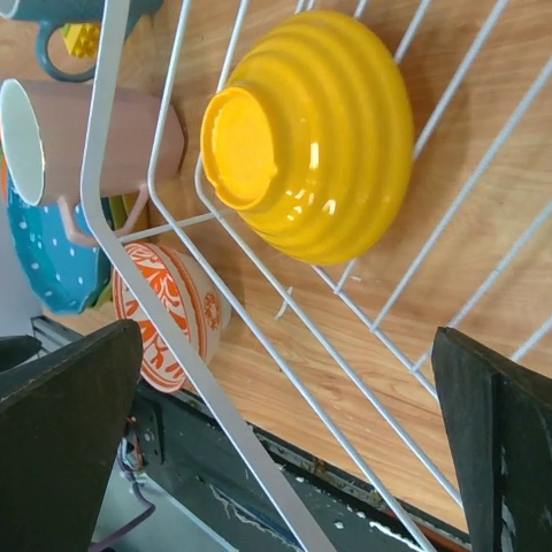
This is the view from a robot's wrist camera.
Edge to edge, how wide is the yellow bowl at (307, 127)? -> 9.8 centimeters.
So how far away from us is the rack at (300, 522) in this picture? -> 19.0 centimeters.
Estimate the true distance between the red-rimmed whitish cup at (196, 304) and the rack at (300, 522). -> 17.7 centimeters.
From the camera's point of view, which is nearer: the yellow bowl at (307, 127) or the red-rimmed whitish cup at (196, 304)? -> The yellow bowl.
